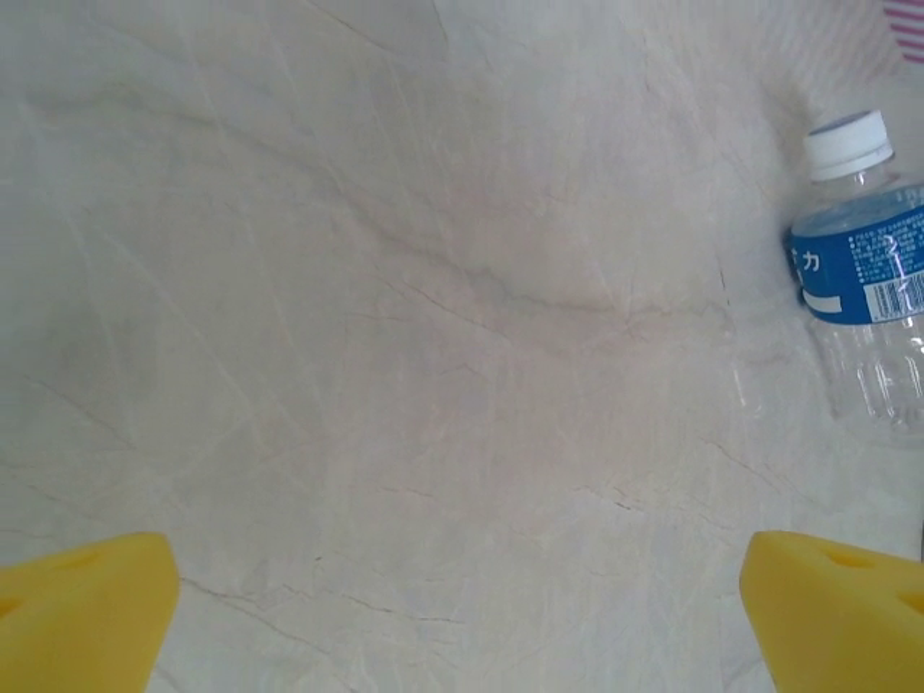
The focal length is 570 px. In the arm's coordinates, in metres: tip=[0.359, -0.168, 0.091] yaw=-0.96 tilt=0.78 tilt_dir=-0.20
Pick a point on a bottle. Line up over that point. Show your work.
Bottle: pixel (866, 275)
Going straight down, the gripper lands at: (301, 492)
Gap right in the picture: about 0.245 m
Gap up in the picture: about 0.075 m
Picture right, in the arm's axes = (cos(yaw), sin(yaw)) = (cos(-0.96), sin(-0.96)) = (0.574, -0.819)
Picture up, in the arm's axes = (-sin(yaw), cos(yaw)) = (0.819, 0.574)
Move = gap right * picture right + gap up * picture up = 0.245 * (0.574, -0.819) + 0.075 * (0.819, 0.574) = (0.202, -0.158) m
Goal = tip + move = (0.359, -0.168) + (0.202, -0.158) = (0.561, -0.326) m
Length of the move = sqrt(0.202^2 + (-0.158)^2) = 0.256 m
Already lined up (within 0.02 m)? 0.256 >= 0.02, so no
